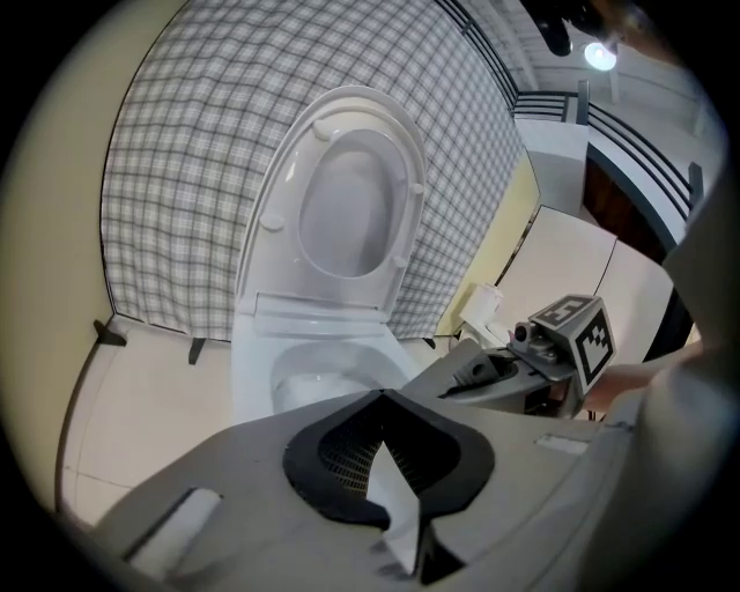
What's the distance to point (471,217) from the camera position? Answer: 89.4 cm
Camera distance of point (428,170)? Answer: 61.5 cm
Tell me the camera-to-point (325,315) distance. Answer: 37.5 cm
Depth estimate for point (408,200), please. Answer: 37.6 cm
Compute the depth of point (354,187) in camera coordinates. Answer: 36.3 cm
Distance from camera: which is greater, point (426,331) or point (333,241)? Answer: point (426,331)
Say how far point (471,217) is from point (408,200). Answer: 75.3 cm
